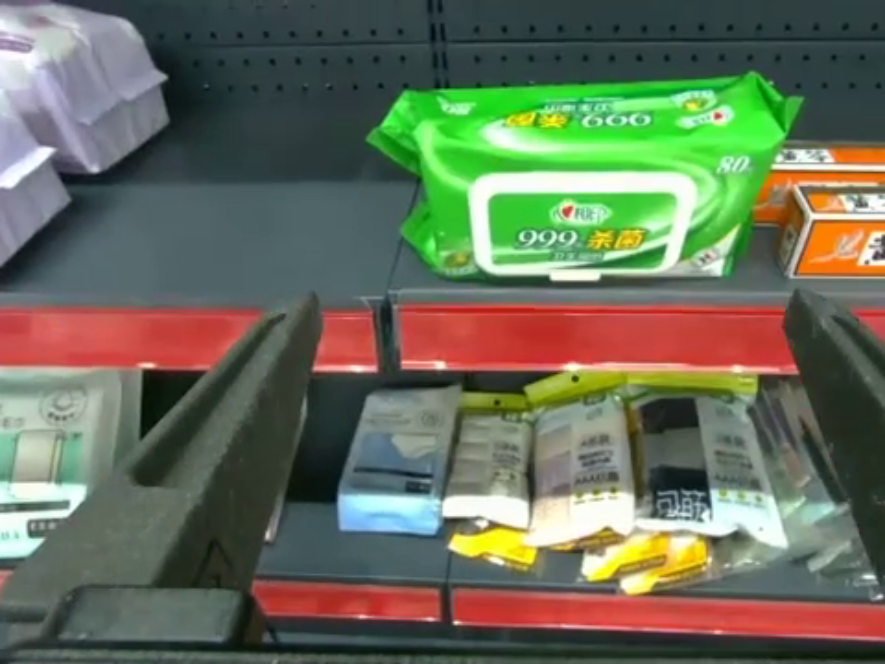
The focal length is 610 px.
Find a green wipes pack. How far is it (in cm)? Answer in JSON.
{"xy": [592, 181], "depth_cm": 30.0}
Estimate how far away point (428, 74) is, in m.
0.564
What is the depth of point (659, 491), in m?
0.631
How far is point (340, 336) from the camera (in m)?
0.366
